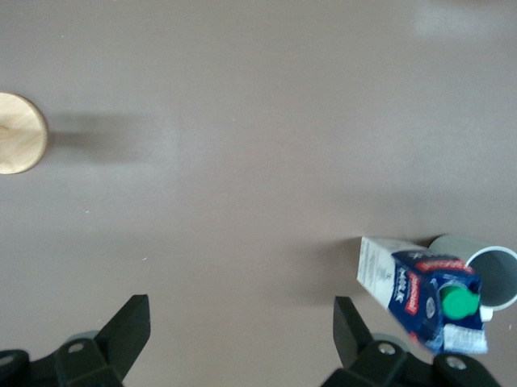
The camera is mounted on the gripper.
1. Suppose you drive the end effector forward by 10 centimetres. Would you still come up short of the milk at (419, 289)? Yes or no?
Yes
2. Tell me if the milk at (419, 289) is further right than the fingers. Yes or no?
Yes
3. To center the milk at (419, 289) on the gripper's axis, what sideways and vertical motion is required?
17.8 centimetres right, 5.0 centimetres down
